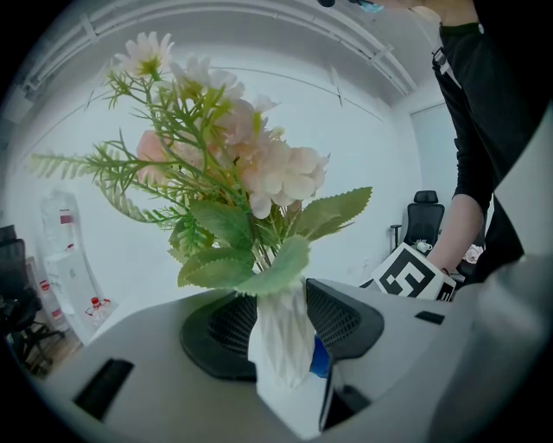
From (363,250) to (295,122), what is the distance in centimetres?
115.2

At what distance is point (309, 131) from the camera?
90.1 centimetres

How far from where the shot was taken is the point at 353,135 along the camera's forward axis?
1.023 m

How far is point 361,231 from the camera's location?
93.3cm

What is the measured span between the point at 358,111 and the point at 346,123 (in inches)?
13.74

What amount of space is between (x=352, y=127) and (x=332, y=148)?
1.421ft

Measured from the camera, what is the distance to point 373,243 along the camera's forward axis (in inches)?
38.20

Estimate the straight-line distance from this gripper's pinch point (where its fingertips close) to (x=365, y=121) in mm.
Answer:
1773

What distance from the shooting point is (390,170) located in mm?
1093

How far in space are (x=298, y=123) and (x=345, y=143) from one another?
459mm

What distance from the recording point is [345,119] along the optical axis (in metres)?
1.001

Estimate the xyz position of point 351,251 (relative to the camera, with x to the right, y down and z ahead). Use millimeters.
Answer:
(560, 244, 913)

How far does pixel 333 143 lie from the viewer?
3.150 feet

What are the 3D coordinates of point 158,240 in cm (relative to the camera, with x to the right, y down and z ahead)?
(-76.0, 13.6, 65.4)

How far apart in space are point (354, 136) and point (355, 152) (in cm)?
18.7

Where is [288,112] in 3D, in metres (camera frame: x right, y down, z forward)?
(0.077, -0.829, 0.848)

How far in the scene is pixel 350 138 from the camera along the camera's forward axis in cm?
101.0

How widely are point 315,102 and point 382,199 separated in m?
1.069

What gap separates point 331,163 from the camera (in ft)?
3.150
